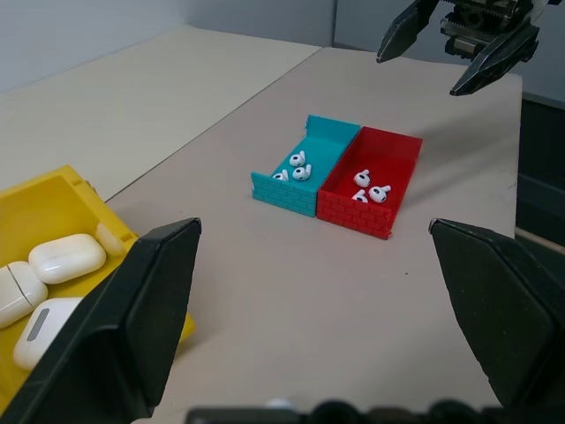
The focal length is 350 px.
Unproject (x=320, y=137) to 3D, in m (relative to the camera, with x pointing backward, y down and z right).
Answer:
(-0.432, -0.095, 0.047)

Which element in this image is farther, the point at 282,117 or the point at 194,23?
the point at 194,23

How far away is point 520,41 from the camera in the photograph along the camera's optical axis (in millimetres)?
241

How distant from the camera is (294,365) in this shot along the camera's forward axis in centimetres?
22.6

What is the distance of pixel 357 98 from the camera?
1.727 ft

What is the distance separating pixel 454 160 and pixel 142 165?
1.170 ft

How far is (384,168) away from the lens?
381mm

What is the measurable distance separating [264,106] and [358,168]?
8.09 inches

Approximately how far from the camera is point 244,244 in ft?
1.018

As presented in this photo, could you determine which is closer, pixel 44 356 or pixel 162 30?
pixel 44 356

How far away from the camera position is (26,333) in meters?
0.209

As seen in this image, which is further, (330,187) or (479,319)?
(330,187)

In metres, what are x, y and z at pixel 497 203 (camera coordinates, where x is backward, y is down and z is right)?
(-0.338, -0.010, 0.211)

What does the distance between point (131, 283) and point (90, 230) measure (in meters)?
0.260

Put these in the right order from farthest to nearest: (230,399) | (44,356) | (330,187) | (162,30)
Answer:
1. (162,30)
2. (330,187)
3. (230,399)
4. (44,356)

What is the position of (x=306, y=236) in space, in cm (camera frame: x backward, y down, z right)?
(-31.5, 2.0, 2.2)

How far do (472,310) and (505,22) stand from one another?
10.32 inches

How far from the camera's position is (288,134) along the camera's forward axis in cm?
45.2

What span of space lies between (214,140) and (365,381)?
33.4 cm

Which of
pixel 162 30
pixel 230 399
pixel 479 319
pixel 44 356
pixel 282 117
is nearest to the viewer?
pixel 44 356

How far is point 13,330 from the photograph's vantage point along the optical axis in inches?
9.22

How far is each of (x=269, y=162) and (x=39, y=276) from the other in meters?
0.249

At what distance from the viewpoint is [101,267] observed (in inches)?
10.85
